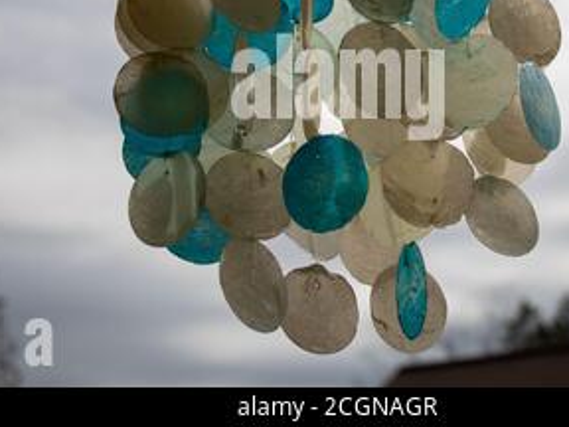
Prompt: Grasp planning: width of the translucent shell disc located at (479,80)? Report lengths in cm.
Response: 5 centimetres.

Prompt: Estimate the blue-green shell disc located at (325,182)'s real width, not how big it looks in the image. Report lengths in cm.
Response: 5 centimetres.

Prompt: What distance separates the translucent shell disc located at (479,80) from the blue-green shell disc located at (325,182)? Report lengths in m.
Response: 0.11 metres.

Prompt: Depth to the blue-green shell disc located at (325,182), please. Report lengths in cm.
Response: 81 centimetres.

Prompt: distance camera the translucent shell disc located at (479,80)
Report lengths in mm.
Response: 849 millimetres.

